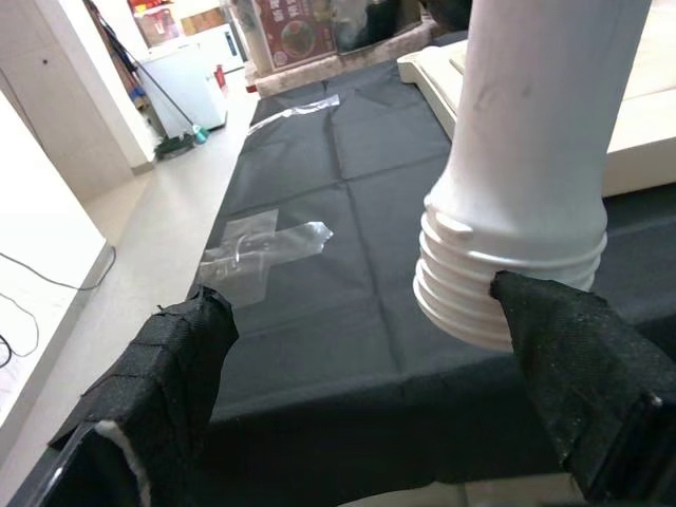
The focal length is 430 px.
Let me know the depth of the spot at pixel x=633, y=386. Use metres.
About 0.061 m
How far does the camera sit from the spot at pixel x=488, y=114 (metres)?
About 0.107 m
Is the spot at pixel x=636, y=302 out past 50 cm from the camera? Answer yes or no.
No
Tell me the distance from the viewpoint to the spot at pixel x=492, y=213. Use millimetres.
About 115 mm
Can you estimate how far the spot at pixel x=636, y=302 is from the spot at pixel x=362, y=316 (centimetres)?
About 15.5 cm
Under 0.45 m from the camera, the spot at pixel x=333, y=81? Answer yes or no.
No
